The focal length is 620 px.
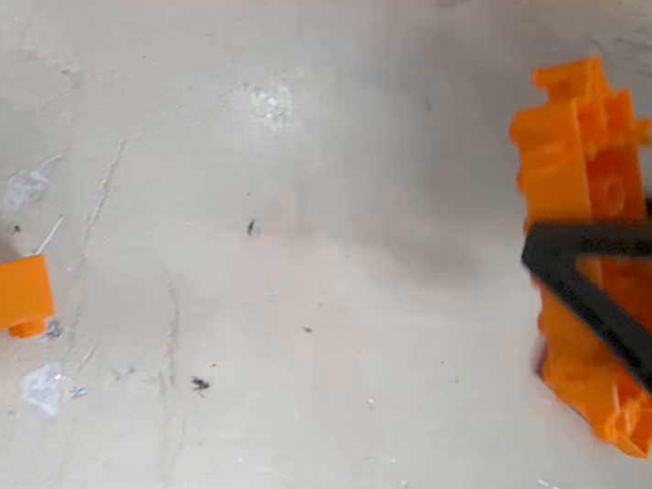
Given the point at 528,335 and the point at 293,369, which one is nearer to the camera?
the point at 293,369

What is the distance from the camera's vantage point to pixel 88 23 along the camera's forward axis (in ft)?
0.751

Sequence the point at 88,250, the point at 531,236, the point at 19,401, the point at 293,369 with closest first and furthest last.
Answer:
the point at 19,401, the point at 88,250, the point at 531,236, the point at 293,369

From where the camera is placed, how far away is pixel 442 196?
1.086ft

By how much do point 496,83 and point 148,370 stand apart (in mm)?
234

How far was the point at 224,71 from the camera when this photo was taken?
0.265 m

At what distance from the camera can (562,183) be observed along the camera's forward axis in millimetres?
236

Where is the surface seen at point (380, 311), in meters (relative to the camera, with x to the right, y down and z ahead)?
(0.020, 0.027, 0.300)

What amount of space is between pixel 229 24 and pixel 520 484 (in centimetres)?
24.1

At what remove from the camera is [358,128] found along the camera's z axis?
305mm

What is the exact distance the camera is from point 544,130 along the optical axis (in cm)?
23.9

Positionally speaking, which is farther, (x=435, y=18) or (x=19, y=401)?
(x=435, y=18)

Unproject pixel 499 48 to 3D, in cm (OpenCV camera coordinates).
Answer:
(8.3, -9.7, 36.7)

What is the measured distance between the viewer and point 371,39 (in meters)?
0.316

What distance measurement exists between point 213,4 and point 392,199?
0.118m

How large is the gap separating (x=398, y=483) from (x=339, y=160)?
13.4 centimetres

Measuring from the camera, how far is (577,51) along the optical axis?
403mm

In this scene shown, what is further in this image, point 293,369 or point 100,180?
point 293,369

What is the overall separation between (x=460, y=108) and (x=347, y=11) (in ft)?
0.248

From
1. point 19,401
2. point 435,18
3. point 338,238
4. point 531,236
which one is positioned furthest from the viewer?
point 435,18

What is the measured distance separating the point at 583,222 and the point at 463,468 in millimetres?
134

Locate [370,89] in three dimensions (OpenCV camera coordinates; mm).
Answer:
(17, -69, 312)

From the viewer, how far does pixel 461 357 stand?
0.325 meters
